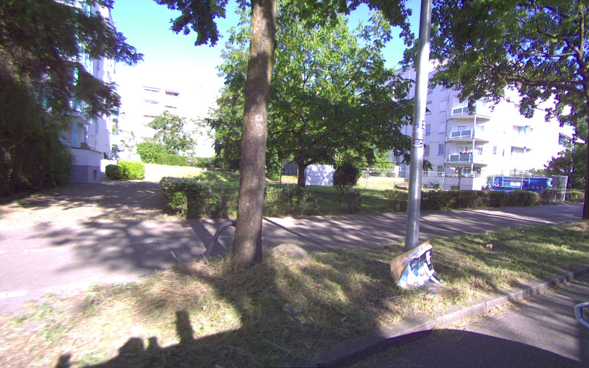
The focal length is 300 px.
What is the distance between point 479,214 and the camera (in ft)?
41.1

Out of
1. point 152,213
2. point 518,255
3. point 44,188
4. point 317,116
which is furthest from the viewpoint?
point 44,188

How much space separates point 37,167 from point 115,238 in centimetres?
794

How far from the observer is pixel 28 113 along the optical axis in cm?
835

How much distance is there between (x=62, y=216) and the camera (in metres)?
7.24

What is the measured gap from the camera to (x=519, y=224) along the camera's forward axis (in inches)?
367

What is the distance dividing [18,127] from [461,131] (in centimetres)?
3995

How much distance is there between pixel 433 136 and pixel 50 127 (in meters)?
41.1

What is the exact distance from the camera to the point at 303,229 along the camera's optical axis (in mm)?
7573

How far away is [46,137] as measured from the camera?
962cm

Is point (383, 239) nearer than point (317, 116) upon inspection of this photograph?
Yes

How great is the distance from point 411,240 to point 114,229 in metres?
5.94

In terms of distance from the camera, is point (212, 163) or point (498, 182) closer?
point (498, 182)

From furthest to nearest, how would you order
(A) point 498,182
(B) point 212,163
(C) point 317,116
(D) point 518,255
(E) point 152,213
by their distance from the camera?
(B) point 212,163 → (A) point 498,182 → (C) point 317,116 → (E) point 152,213 → (D) point 518,255

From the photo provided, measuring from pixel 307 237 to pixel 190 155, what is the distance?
41.6 m

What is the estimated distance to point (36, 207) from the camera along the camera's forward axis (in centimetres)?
817

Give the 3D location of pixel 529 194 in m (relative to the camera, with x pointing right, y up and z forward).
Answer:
(14.48, -0.49, 18.75)

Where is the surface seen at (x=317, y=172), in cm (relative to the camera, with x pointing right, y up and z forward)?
(174, 113, 2600)

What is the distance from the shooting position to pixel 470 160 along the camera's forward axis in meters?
35.8

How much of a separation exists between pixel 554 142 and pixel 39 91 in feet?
190

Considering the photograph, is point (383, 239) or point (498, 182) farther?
point (498, 182)

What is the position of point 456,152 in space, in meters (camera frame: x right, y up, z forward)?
(19.65, 3.94, 37.29)

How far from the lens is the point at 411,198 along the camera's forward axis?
403 cm
